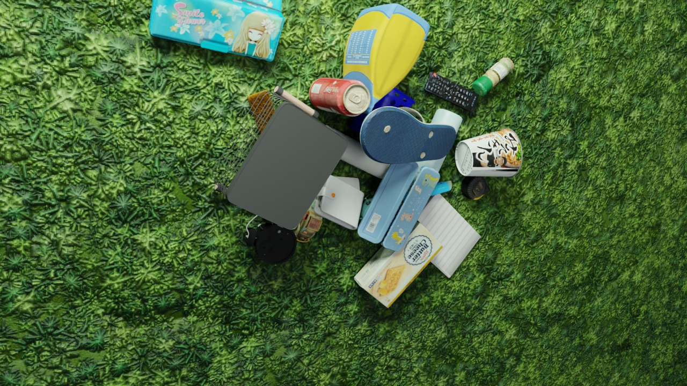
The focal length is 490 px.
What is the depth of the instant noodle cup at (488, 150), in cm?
120.6
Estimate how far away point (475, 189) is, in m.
1.241
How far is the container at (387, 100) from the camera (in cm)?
106.6
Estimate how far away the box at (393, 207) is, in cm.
110.2
